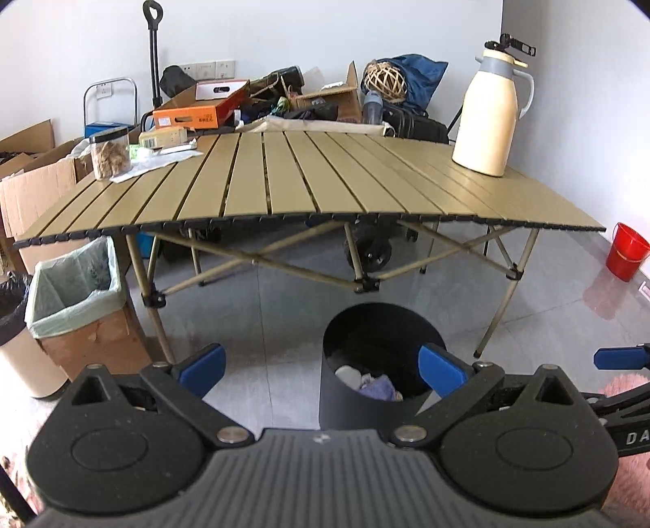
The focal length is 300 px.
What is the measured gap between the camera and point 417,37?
1103 millimetres

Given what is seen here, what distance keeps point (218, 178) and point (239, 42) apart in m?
1.03

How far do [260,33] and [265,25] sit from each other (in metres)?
0.05

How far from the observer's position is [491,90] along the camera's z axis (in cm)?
52.5

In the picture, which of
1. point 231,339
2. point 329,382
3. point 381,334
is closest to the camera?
point 329,382

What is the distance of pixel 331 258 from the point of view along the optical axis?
118.2 cm

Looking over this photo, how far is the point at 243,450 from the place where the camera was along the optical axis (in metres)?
0.05

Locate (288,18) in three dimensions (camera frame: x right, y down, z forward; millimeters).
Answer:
(-152, -1113, 980)

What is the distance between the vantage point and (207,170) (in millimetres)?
487

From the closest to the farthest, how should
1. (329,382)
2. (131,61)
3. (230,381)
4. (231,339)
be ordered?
(329,382), (230,381), (231,339), (131,61)

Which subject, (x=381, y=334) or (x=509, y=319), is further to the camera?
(x=509, y=319)

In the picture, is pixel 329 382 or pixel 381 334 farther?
pixel 381 334

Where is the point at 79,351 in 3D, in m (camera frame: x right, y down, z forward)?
(-0.475, 0.156, 0.435)

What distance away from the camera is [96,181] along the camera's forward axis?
0.46m

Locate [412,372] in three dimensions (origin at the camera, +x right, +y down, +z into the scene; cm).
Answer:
(18.9, 21.2, 60.1)

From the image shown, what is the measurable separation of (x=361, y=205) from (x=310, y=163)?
196 mm

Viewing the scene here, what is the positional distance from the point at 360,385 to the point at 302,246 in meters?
0.70

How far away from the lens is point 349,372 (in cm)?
65.4

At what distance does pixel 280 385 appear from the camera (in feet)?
2.35

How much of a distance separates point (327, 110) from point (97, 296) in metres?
0.79

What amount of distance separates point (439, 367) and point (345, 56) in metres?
1.44

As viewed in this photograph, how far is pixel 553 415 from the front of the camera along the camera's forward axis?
55mm

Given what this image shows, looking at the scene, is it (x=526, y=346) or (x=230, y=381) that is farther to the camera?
(x=526, y=346)
